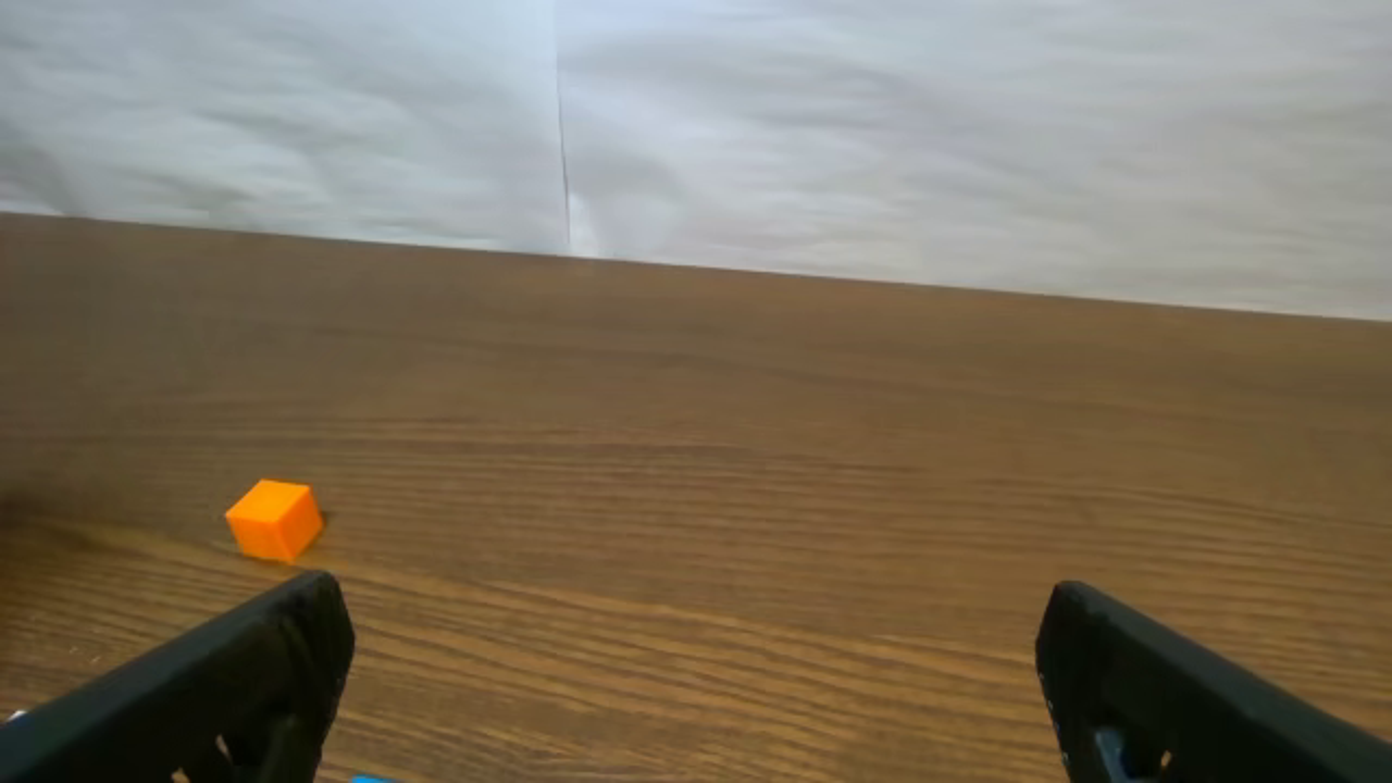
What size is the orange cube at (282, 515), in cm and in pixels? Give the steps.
Actual size ≈ 4.3 cm
Edge pixels: (243, 552), (310, 490)
Size in the image = √((310 - 243)² + (552 - 490)²) = 91 px
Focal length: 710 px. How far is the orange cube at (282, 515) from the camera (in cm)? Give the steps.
Depth = focal length · actual size / size in the image = 710 · 4.3 / 91 = 33.5 cm
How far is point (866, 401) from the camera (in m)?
0.469
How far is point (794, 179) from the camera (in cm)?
59.3
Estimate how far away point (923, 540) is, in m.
0.360
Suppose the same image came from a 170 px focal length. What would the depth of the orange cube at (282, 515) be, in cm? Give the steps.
Depth = focal length · actual size / size in the image = 170 · 4.3 / 91 = 8.0 cm
